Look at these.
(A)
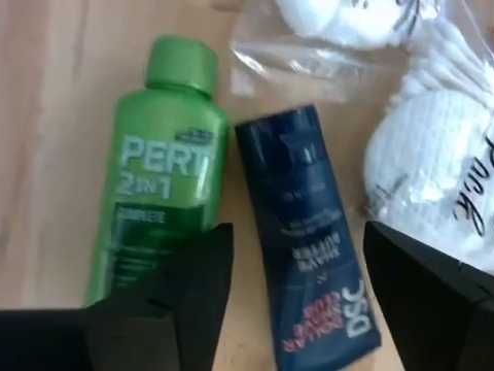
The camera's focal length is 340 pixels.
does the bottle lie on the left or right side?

left

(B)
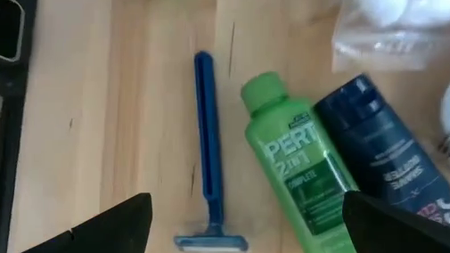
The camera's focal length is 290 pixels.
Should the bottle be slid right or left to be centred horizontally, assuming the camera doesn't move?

left

